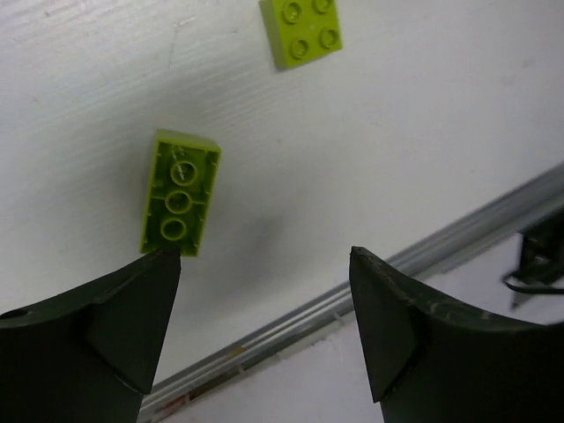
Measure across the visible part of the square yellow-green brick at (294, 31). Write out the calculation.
Actual size ≈ 3.6 cm
Edge pixels: (267, 36), (339, 24)
Size in pixels = sqrt((339 - 267)^2 + (36 - 24)^2) = 73 px
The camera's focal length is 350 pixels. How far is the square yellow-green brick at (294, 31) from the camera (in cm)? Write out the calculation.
Depth = focal length * actual size / size in pixels = 350 * 3.6 / 73 = 17.3 cm
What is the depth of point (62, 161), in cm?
17.2
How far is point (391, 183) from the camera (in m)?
0.250
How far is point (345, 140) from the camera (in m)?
0.221
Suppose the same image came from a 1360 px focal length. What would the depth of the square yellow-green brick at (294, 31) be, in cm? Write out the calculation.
Depth = focal length * actual size / size in pixels = 1360 * 3.6 / 73 = 67.1 cm
